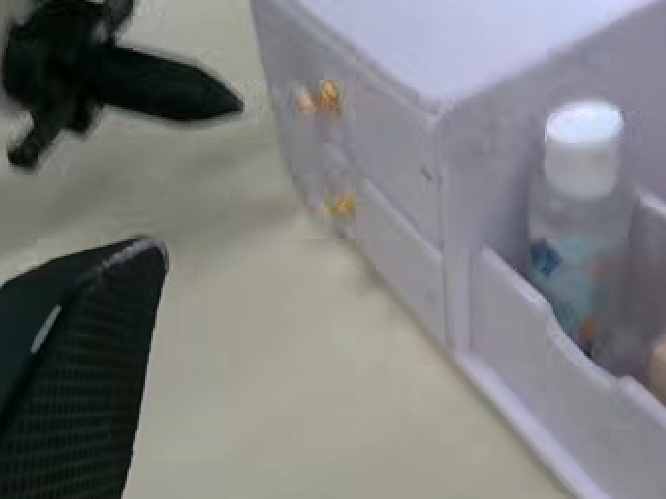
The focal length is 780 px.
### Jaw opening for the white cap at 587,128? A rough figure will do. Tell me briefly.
I'd estimate 2 centimetres.

